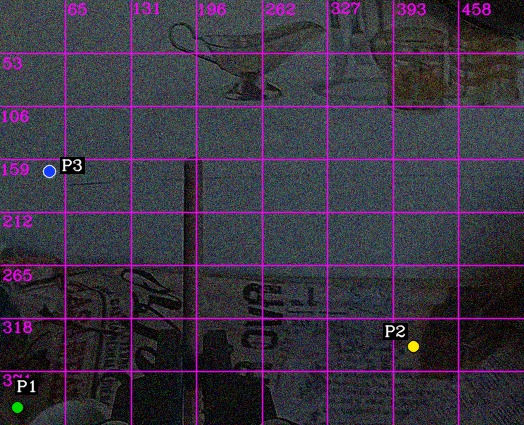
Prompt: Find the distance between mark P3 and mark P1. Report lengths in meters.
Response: ~0.279 m

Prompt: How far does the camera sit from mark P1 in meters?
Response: ~0.412 m

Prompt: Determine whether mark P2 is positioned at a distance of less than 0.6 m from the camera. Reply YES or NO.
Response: YES

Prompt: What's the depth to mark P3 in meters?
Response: ~0.468 m

